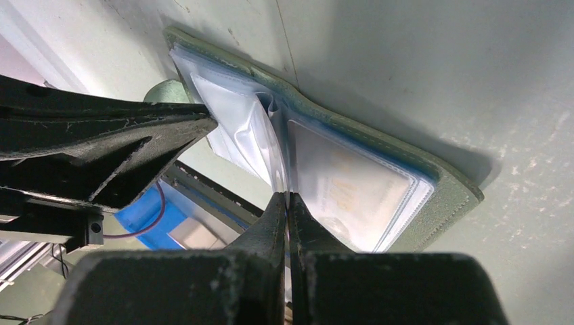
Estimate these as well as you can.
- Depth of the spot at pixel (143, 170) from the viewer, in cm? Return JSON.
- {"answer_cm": 17.3}
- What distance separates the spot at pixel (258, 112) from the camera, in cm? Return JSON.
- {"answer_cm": 14.1}
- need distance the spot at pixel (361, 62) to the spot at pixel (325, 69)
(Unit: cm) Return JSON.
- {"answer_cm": 1.5}
